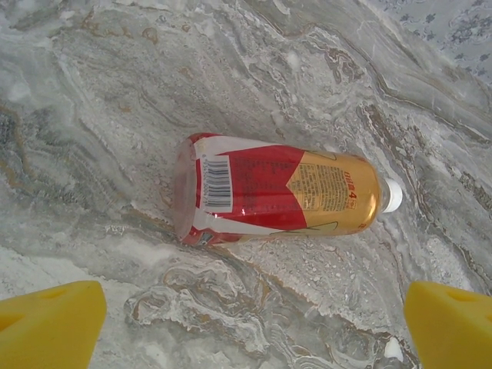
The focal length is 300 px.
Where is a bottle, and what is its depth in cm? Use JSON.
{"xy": [241, 188], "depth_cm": 17.1}
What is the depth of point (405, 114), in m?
0.36
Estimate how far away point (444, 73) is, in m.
0.43
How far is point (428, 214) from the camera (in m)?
0.33
